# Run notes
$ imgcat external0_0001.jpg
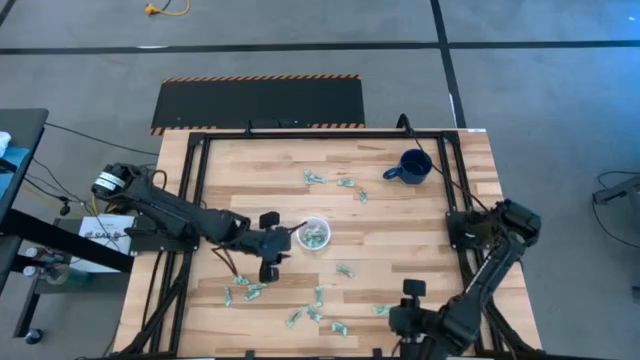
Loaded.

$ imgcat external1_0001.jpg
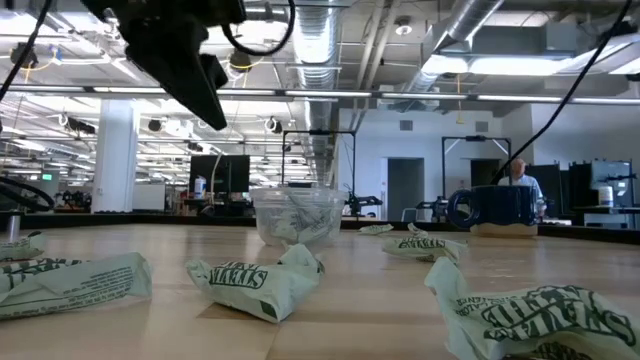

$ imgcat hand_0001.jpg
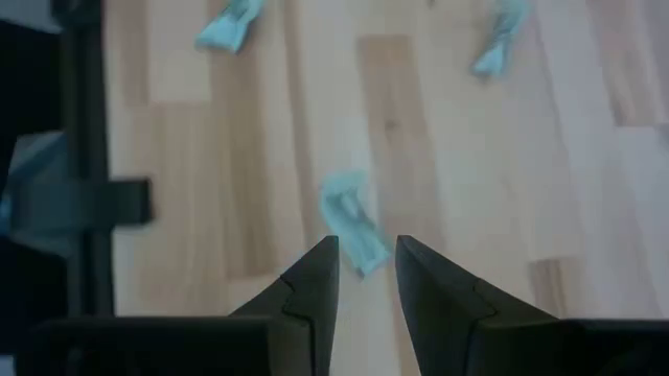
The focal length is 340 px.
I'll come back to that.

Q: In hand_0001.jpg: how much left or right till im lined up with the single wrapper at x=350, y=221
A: left by 3 mm
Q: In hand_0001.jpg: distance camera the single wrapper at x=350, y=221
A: around 186 mm
